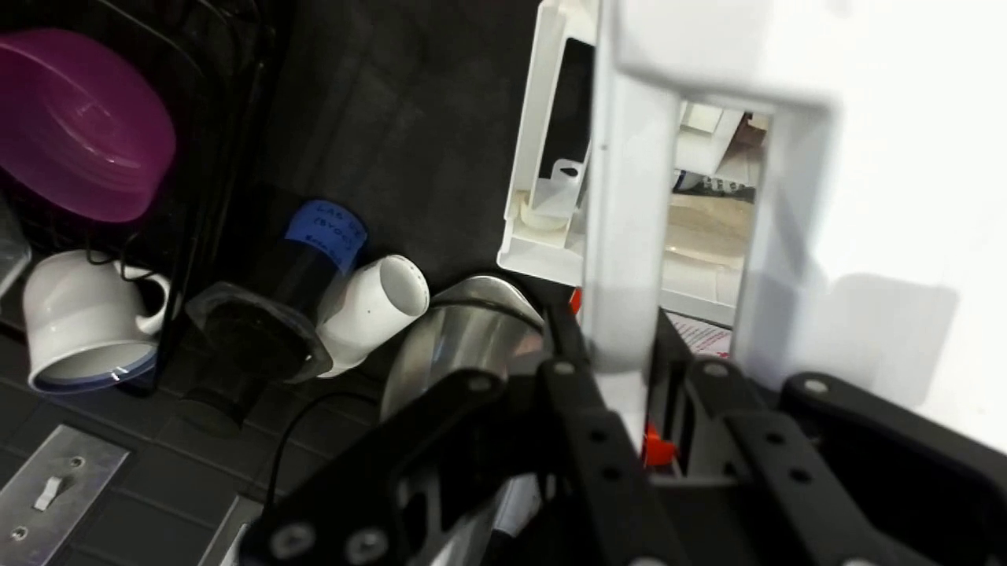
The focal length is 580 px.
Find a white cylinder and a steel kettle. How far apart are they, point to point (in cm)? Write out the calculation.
White cylinder: pixel (378, 310), depth ≈ 44.3 cm
Steel kettle: pixel (471, 337), depth ≈ 46.5 cm
Difference in the image plane ≈ 7.4 cm
Depth difference = 46.5 − 44.3 = 2.2 cm
Straight-line distance = √(difference in the image plane² + depth difference²) = √(7.4² + 2.2²) = 7.7 cm
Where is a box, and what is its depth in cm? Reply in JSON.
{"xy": [543, 262], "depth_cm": 40.2}
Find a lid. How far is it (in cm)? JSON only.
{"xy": [890, 203], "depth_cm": 11.9}
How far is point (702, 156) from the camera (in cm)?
30.4
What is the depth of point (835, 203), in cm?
12.1
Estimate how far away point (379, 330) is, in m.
0.46
